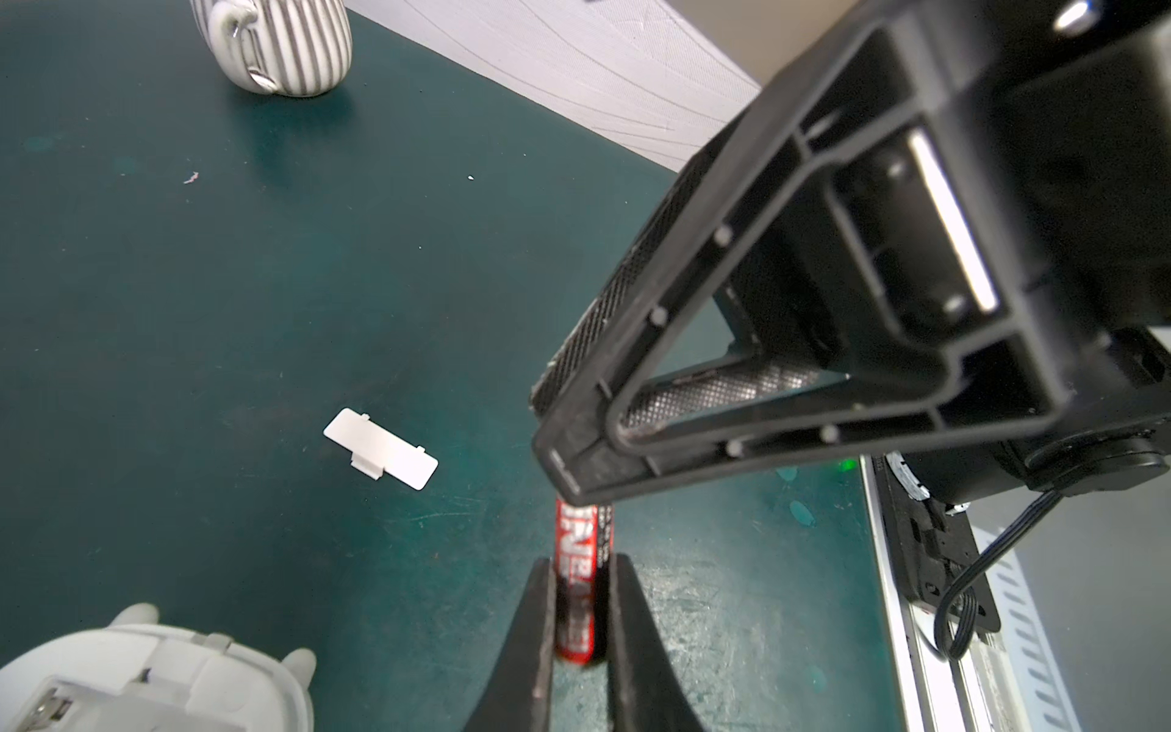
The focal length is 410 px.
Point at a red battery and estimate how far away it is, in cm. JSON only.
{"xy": [583, 524], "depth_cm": 8.7}
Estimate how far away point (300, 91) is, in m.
0.32
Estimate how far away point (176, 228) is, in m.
0.24
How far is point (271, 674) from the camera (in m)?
0.14
